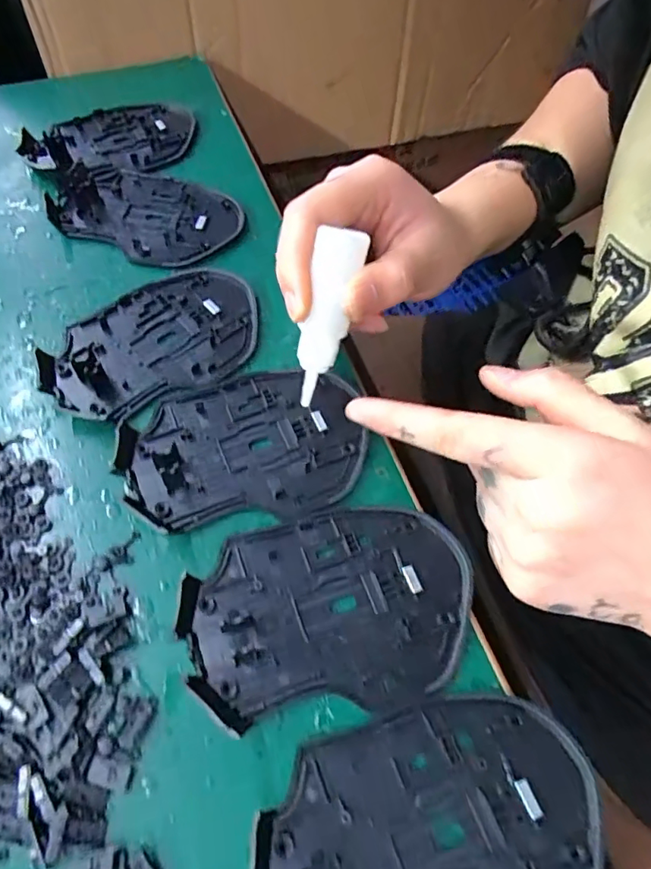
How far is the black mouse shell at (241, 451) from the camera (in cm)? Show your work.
Edges: (114, 468), (366, 433)
Actual size ≈ 11.7 cm
Apparent size = √((366 - 114)² + (468 - 433)²) = 254 px
Focal length ≈ 520 px
Distance = focal length × actual size / apparent size = 520 × 11.7 / 254 = 24.0 cm
